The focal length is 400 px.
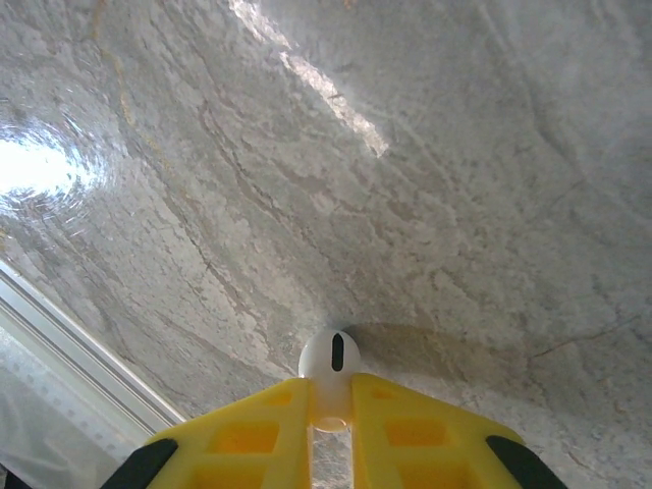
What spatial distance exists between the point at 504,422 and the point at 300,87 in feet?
0.289

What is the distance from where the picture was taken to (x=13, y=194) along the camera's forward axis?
13.4cm

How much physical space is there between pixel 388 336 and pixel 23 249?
0.148m

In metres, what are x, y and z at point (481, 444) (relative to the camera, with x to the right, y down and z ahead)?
(0.024, 0.031, 0.061)

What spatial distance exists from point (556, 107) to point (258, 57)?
0.162ft

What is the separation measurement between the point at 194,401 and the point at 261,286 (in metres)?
0.089

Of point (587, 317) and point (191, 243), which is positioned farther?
point (191, 243)

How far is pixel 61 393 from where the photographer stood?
0.246 metres

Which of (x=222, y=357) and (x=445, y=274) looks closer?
(x=445, y=274)

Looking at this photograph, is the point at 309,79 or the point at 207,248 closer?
the point at 309,79

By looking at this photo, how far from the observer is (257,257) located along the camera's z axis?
10.0 cm

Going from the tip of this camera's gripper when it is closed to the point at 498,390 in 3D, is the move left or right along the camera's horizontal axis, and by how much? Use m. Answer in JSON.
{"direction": "right", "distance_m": 0.038}

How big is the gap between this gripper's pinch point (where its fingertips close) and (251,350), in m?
0.040

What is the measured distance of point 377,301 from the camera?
91 millimetres

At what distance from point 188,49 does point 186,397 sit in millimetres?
140

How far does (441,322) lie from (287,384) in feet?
0.117

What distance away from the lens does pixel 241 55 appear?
7.2 cm

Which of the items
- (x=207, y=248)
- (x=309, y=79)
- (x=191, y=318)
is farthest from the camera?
(x=191, y=318)

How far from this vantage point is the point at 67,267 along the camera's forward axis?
147 mm

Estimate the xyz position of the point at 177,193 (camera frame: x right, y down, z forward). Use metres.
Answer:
(-0.038, -0.013, 0.099)

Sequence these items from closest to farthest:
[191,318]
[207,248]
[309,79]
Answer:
[309,79], [207,248], [191,318]

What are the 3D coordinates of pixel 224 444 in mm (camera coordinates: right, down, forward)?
(-18, 35, 70)

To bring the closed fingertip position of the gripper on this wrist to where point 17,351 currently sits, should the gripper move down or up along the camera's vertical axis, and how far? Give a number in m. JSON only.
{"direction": "down", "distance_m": 0.030}

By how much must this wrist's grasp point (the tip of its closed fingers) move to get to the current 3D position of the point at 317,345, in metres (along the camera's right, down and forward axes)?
(-0.004, -0.011, 0.004)

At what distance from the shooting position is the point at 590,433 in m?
0.085

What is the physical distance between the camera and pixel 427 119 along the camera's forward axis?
0.064 metres

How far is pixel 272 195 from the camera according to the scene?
0.087 m
